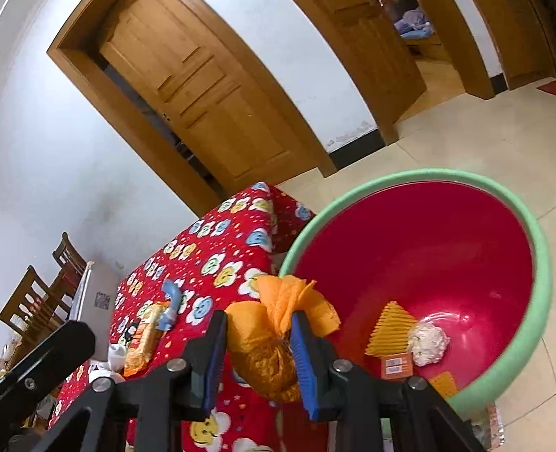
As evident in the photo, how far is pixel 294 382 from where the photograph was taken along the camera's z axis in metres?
0.095

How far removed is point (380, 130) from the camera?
1.368 meters

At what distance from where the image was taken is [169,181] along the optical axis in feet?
5.279

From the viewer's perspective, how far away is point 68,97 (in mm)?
1163

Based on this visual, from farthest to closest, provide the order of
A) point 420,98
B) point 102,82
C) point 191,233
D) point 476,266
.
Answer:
point 420,98 → point 102,82 → point 191,233 → point 476,266

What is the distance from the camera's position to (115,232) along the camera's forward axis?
6.069 feet

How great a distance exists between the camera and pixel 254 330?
10.5 cm

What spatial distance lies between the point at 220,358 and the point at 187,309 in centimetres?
19.9

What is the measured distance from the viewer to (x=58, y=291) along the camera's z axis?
1157mm

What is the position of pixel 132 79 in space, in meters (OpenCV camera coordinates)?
(-1.074, -1.172, 1.494)

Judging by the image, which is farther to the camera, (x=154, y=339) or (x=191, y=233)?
(x=191, y=233)

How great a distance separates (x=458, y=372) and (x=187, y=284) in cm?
39.5

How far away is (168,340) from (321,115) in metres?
1.395

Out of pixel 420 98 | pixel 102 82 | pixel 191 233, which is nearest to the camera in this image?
pixel 191 233

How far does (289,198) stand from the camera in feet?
1.557

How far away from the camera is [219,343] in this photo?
0.089m

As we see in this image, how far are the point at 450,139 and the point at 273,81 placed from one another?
39.67 inches

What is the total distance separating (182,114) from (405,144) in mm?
1511

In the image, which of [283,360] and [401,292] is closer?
[283,360]

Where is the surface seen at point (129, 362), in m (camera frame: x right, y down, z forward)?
(-0.169, 0.153, 0.225)

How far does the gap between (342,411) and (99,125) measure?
191.4 cm

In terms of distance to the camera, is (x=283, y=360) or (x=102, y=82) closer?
(x=283, y=360)

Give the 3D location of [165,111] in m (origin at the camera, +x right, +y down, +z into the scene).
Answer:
(-0.823, -0.891, 1.670)
